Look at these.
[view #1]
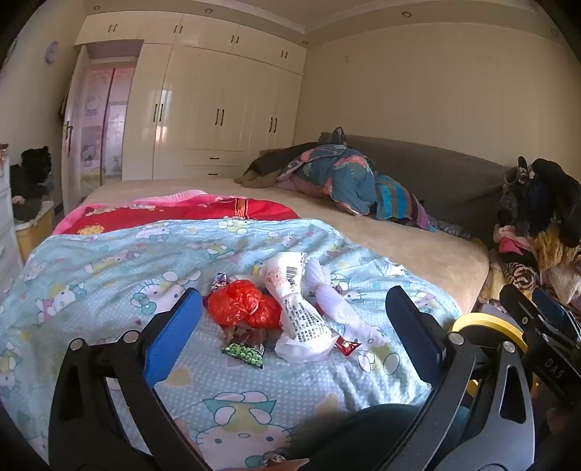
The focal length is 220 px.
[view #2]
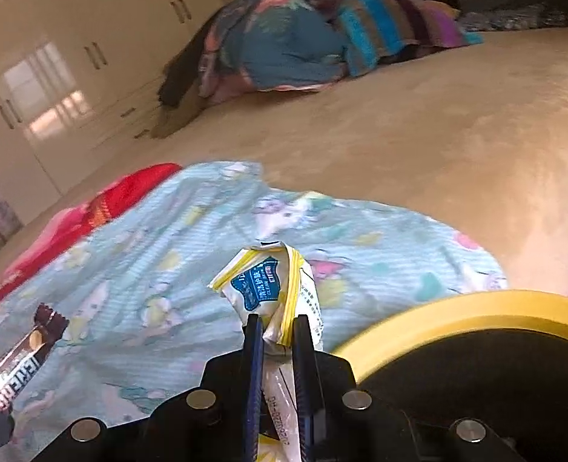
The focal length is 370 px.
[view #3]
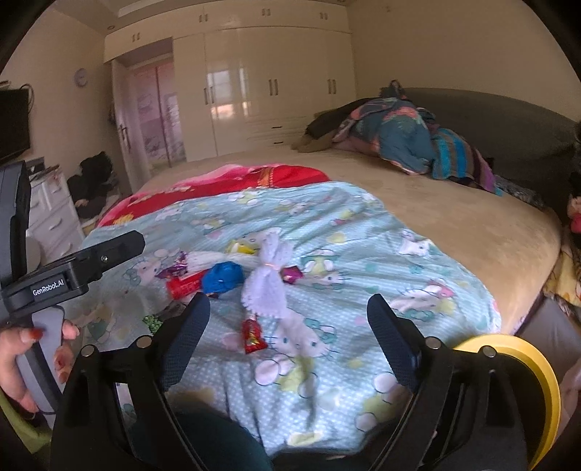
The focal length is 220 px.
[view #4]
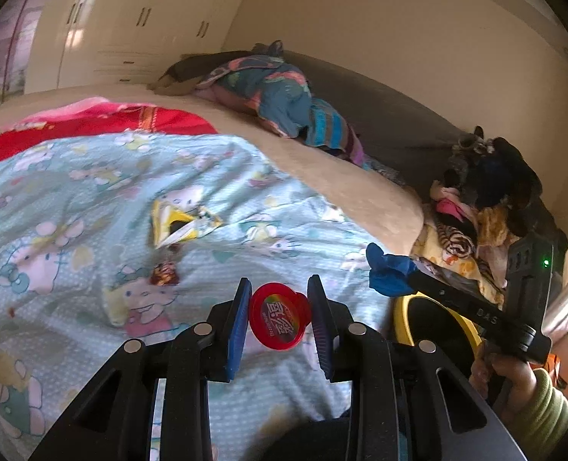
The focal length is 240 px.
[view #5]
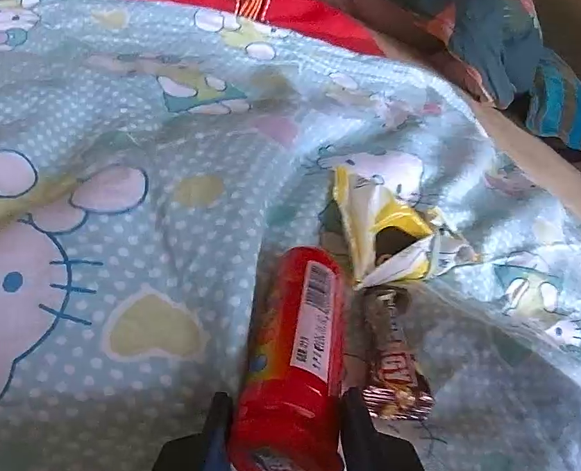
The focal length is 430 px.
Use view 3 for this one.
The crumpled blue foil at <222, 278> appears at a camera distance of 0.326m.
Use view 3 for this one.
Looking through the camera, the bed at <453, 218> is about 0.543m away.
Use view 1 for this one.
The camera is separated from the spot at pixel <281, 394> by 0.192m.
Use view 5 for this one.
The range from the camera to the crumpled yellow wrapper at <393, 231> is 0.229m.
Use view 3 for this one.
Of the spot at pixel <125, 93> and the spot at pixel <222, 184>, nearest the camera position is the spot at pixel <222, 184>.
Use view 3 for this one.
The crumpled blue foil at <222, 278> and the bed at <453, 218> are 0.654m apart.
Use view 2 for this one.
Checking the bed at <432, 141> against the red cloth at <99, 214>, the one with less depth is the bed.
